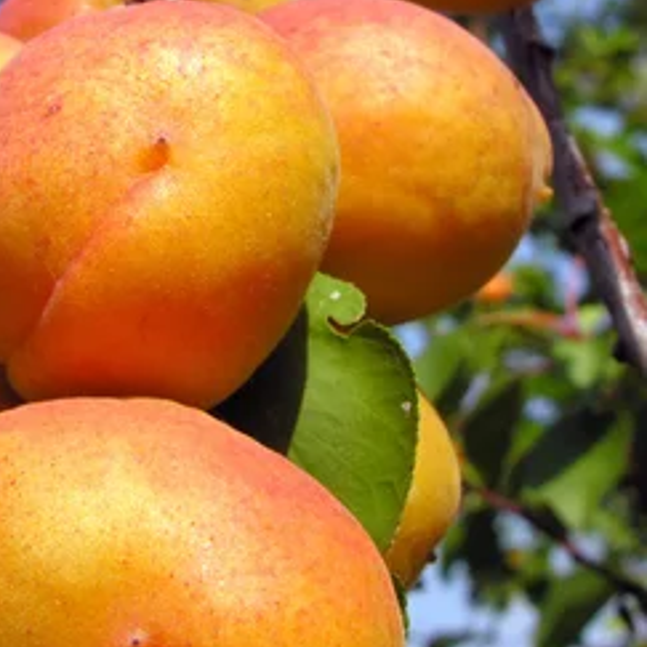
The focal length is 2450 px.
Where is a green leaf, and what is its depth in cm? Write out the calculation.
Pixel: (339, 406)
Edge pixels: (307, 296), (387, 544)
Size in the image = √((387 − 307)² + (544 − 296)²) = 261 px
Physical size ≈ 2.7 cm
Distance from the camera = focal length × physical size ÷ size in the image = 2450 × 2.7 ÷ 261 = 25.3 cm
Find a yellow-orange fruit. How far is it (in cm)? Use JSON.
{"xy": [142, 621], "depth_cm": 22.4}
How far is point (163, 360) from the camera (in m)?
0.246
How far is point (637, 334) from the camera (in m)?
0.309
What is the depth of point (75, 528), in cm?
22.7
